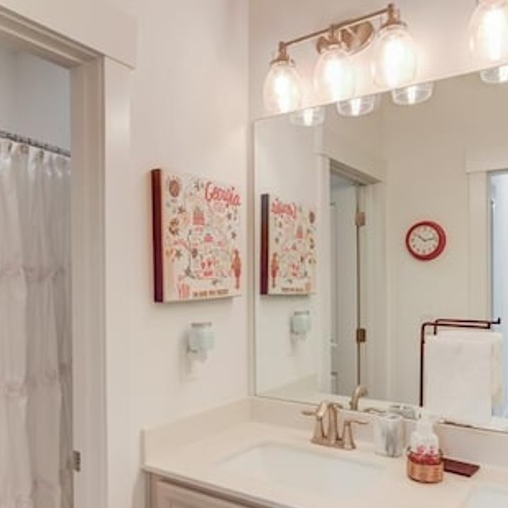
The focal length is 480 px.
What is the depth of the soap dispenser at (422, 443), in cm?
133.2
